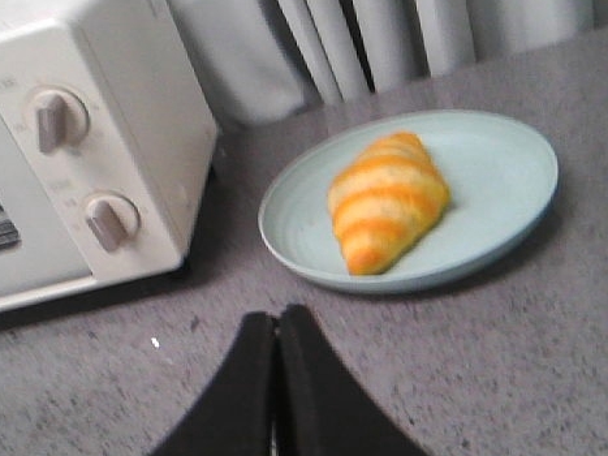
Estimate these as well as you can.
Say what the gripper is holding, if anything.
Nothing.

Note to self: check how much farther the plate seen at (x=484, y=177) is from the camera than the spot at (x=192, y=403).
Depth difference is 8.7 centimetres.

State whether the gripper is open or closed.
It looks closed.

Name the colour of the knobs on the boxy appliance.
The knobs are grey.

